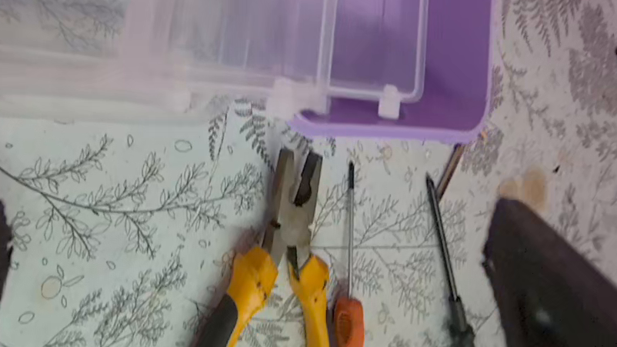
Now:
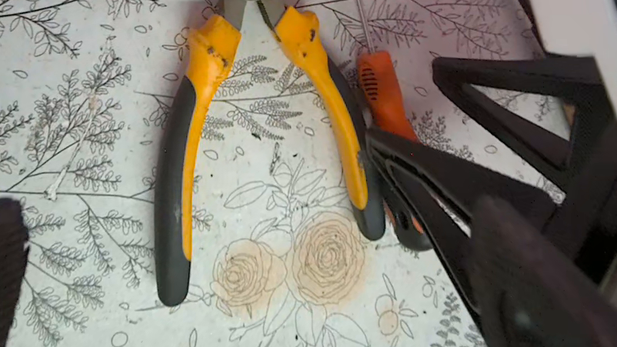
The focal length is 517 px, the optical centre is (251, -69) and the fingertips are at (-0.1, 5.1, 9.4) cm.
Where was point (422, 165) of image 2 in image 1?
out of view
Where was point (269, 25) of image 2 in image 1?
[294, 265]
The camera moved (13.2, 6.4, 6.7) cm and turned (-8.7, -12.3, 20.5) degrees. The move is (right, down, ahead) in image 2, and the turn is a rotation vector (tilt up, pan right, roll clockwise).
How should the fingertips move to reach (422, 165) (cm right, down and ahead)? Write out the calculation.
In image 1: out of view, so can't triangulate
Depth ~ 18.9 cm
Right of the camera ~ 6.3 cm
Down from the camera ~ 8.0 cm
Offset = (right, down, depth) - fingertips = (6.3, 8.0, 18.9) - (-0.1, 5.1, 9.4) = (6.4, 2.9, 9.5) cm
If I closed now, would that point be between the fingertips? no
